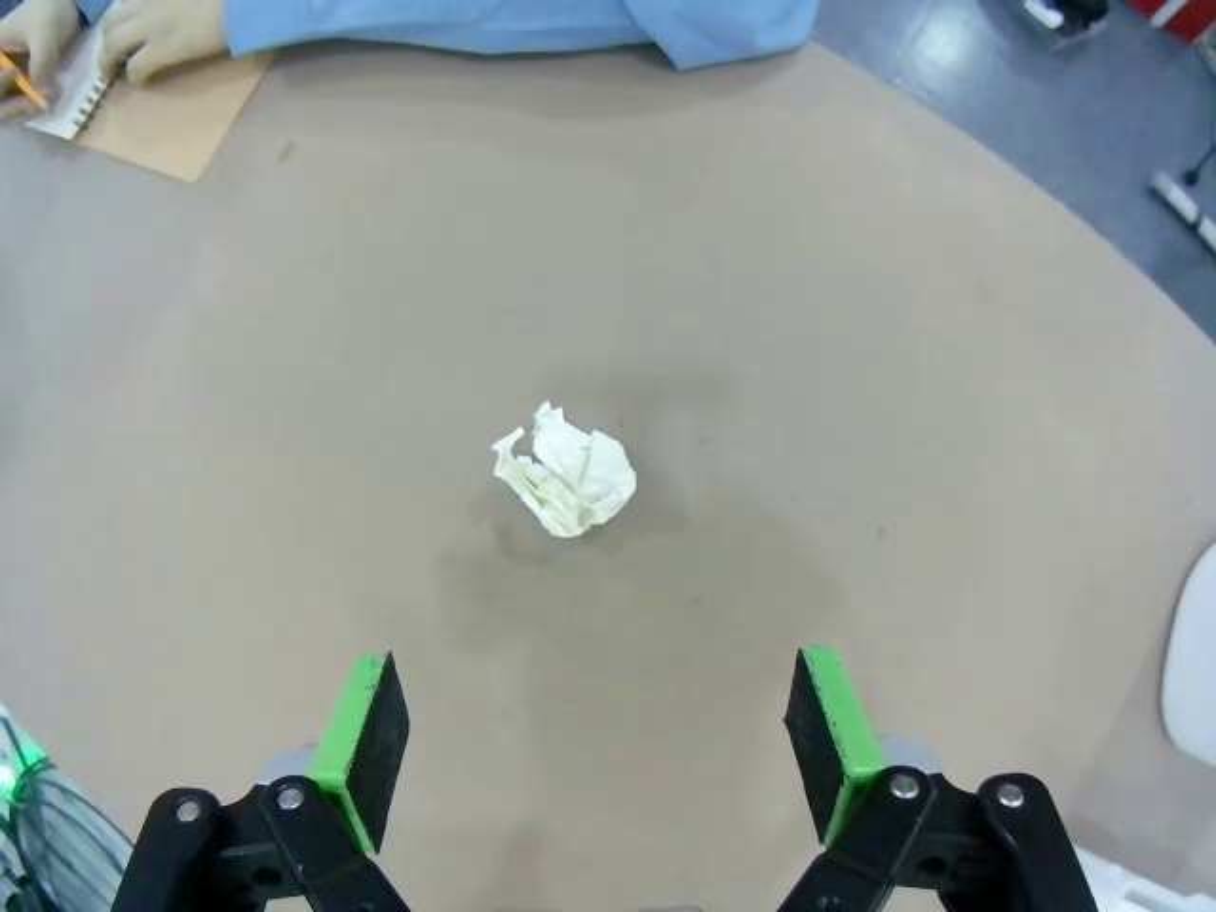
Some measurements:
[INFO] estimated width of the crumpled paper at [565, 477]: 49 mm
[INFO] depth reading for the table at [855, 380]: 298 mm
